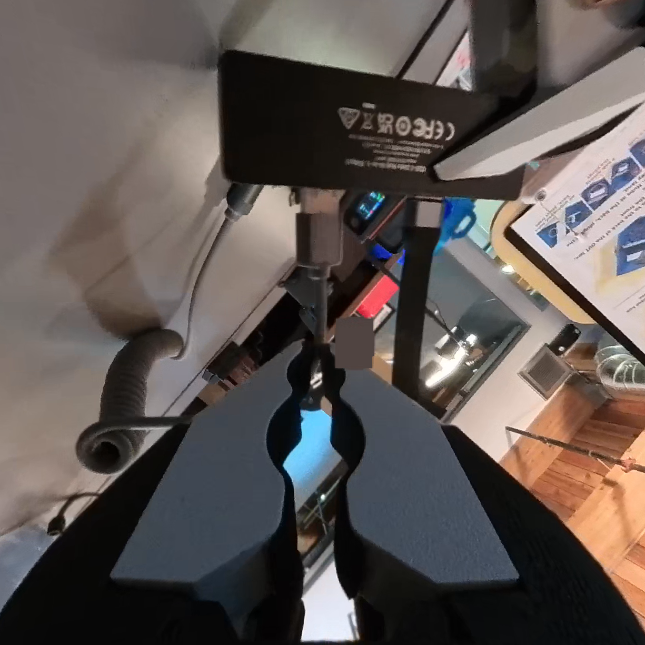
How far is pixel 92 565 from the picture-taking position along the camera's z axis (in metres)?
0.061

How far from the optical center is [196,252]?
219 millimetres

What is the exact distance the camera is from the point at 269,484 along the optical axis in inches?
3.03

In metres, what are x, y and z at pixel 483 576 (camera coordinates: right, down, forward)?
(0.025, 0.039, 0.060)

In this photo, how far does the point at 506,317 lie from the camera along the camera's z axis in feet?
14.194

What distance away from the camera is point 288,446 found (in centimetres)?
10.1

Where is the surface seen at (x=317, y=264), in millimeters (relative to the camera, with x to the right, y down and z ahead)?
(-2, -18, 148)

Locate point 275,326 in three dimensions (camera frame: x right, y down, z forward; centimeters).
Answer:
(-21.3, 4.2, 188.1)

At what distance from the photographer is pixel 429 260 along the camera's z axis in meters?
0.157

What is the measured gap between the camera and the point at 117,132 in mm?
112

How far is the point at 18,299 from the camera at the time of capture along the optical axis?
0.397 ft

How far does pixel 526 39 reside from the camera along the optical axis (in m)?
0.171
